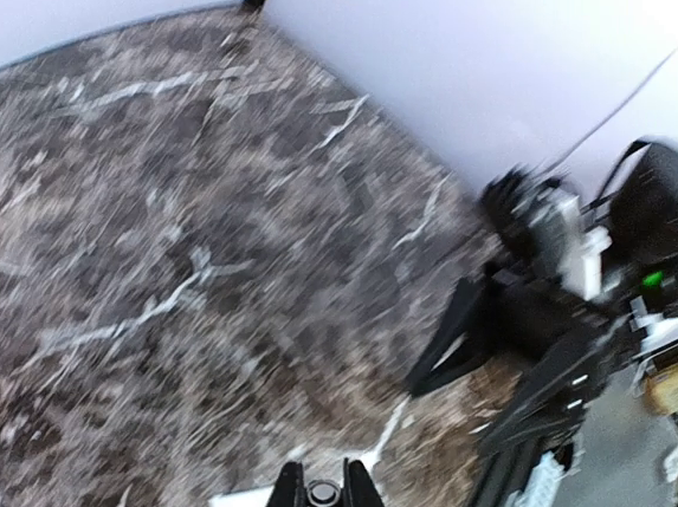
Please compare the surface at <130, 378> and the surface at <630, 72> and say which is nearer to the camera. Answer in a sentence.
Answer:
Of the surface at <130, 378> and the surface at <630, 72>, nearest the camera position is the surface at <130, 378>.
Depth estimate for the surface at <555, 32>, please. No need to be exact. Answer in a sentence.
Answer:
The camera sees the surface at <555, 32> at a depth of 18 in.
Give the depth of the surface at <17, 312> relative to the camera. No need to be exact. Answer in a sentence.
Answer:
The surface at <17, 312> has a depth from the camera of 10 in.
Find the distance between the surface at <425, 45> and the camera. No need to be exact. Answer in a sentence.
Answer:
As far as I can tell, the surface at <425, 45> is 23 in from the camera.
Can you see whether the surface at <269, 268> or the surface at <369, 205> is farther from the camera? Answer in a sentence.
Answer:
Between the surface at <269, 268> and the surface at <369, 205>, the one lying at greater depth is the surface at <369, 205>.
How far from the surface at <630, 72> is the surface at <17, 312>? No need to be exact. Answer in a sentence.
Answer:
Taking depth into account, the surface at <17, 312> and the surface at <630, 72> are 29 in apart.
